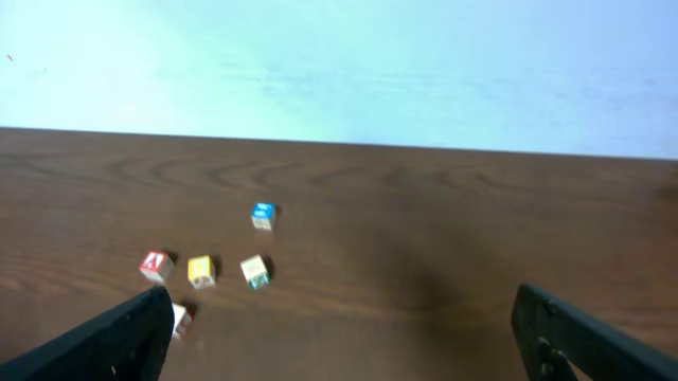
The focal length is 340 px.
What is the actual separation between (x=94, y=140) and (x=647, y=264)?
103.0cm

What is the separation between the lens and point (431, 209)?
1.916 feet

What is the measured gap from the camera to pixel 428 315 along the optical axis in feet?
1.529

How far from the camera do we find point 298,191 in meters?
0.621

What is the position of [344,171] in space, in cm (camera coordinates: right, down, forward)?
(1.7, -3.2, 64.7)

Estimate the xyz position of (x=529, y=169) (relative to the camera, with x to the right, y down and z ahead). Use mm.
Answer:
(359, -36, 636)

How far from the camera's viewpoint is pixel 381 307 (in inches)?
18.74

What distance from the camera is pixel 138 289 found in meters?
0.505

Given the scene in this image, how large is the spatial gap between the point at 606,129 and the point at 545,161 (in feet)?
0.361

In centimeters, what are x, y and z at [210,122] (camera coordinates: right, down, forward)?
(-24.6, -13.1, 67.2)

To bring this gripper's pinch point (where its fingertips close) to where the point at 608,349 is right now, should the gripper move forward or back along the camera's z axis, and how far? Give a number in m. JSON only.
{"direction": "back", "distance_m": 0.031}

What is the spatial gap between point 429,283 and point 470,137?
303mm

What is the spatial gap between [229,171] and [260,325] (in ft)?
1.007

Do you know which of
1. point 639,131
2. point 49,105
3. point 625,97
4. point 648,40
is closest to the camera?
point 648,40

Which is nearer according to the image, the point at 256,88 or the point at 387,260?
the point at 387,260

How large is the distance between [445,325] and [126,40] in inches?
25.87

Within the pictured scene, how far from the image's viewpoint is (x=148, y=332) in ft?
0.273

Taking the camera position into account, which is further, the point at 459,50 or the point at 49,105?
the point at 49,105

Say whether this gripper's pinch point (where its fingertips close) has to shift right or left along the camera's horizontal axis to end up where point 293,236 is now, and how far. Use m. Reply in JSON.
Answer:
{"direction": "left", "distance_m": 0.068}

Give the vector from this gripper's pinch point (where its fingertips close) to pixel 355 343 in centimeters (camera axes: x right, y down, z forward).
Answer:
(2.6, 16.6, 35.1)

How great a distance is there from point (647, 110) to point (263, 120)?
0.670 m

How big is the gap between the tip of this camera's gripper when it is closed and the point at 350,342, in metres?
0.390

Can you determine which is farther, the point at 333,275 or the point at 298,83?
the point at 298,83

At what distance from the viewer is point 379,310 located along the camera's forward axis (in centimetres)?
47.3

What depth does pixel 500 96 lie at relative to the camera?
57.8 cm

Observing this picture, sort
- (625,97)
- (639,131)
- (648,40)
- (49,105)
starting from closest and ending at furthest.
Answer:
1. (648,40)
2. (625,97)
3. (639,131)
4. (49,105)

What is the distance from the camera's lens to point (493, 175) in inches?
24.83
